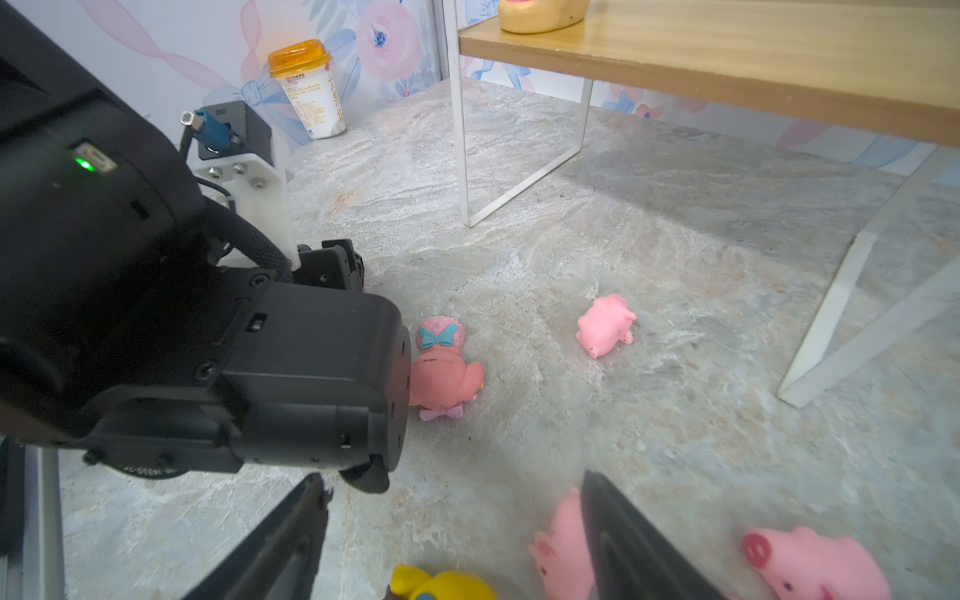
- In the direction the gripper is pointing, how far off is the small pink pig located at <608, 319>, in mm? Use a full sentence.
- The approach-axis offset between the TCP and the small pink pig located at <608, 319> is 143 millimeters.
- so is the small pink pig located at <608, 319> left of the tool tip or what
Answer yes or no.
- no
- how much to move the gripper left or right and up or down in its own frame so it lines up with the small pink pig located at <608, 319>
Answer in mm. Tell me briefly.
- Move the gripper 103 millimeters right and 28 millimeters down.
